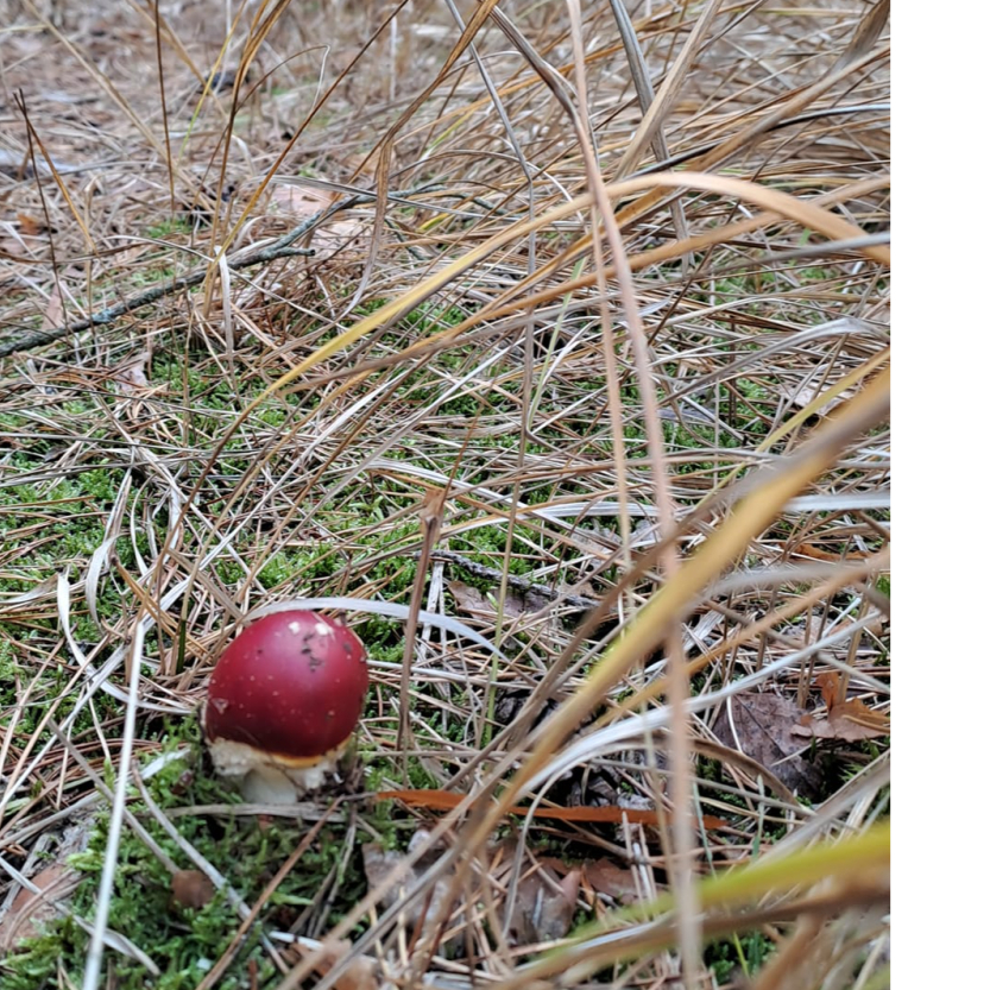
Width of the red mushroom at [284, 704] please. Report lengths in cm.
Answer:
About 4.7 cm
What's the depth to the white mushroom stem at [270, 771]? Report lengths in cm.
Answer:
About 35.9 cm
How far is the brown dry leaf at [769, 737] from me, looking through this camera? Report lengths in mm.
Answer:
About 405 mm
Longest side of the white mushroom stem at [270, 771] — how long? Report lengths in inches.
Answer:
About 1.5 in
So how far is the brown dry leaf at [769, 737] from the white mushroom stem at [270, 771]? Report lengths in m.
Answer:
About 0.190 m
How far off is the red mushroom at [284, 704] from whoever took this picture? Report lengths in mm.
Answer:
About 333 mm
